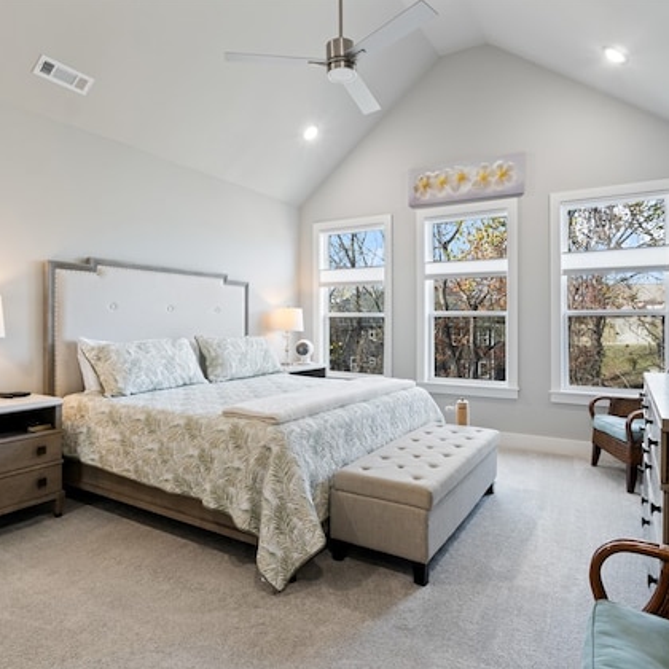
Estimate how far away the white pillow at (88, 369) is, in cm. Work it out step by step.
Endpoints: (90, 338), (87, 392)
Actual size ≈ 39.4 cm
Apparent size = √((90 - 87)² + (392 - 338)²) = 54 px
Focal length ≈ 470 px
Depth = focal length × actual size / apparent size = 470 × 39.4 / 54 = 342.9 cm
